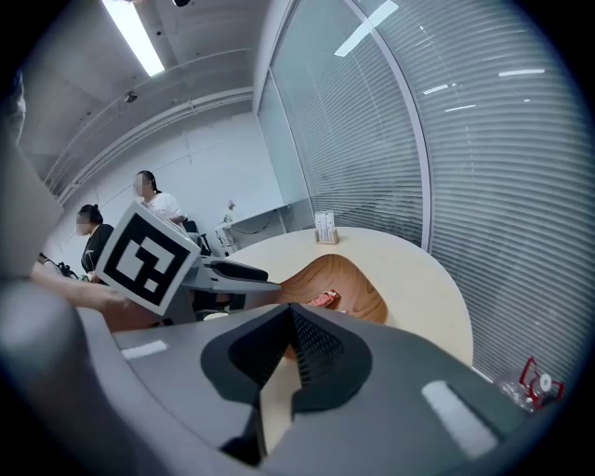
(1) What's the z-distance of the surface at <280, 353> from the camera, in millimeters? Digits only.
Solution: 86
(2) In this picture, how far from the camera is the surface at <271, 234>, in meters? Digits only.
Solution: 2.46
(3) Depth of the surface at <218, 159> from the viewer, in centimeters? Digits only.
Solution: 205
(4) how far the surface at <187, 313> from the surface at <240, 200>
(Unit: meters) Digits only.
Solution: 2.41
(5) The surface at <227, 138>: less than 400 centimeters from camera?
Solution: yes
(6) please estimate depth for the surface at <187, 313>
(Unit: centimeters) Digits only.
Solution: 9
